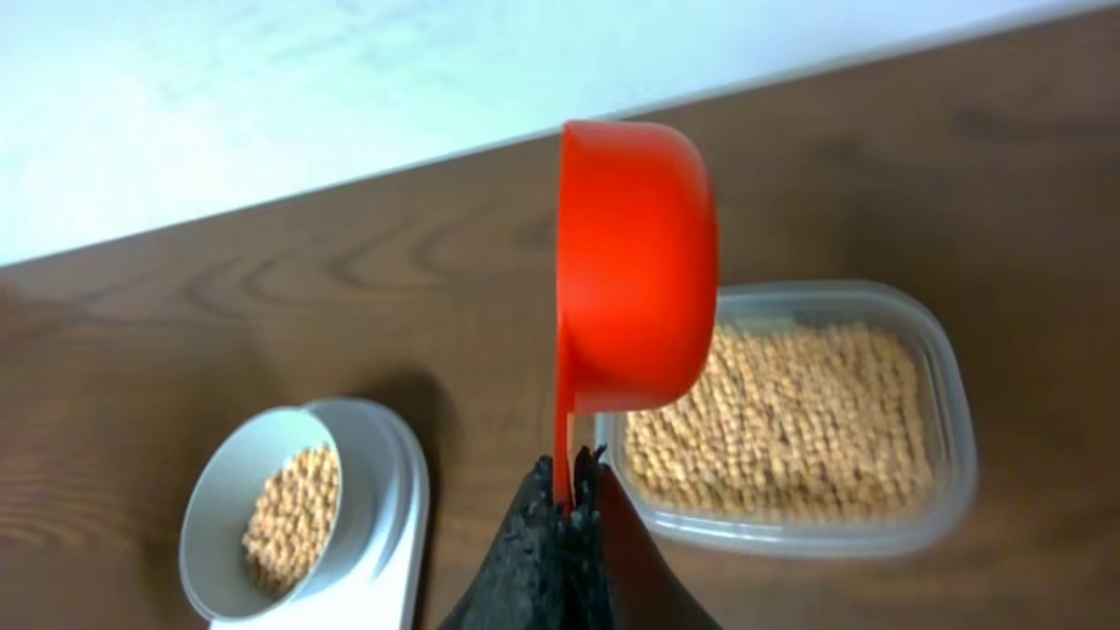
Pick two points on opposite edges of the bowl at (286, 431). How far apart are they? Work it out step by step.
Physical span ≈ 12.0 cm
Edge pixels: (178, 550), (360, 472)
Apparent span = √((360 - 178)² + (550 - 472)²) = 198 px
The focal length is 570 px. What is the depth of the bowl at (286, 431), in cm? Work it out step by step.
Depth = focal length · physical span / apparent span = 570 · 12.0 / 198 = 34.5 cm
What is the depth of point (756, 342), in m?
0.296
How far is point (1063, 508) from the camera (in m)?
0.261
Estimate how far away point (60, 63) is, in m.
0.464
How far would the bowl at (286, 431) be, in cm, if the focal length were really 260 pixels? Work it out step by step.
Depth = focal length · physical span / apparent span = 260 · 12.0 / 198 = 15.8 cm
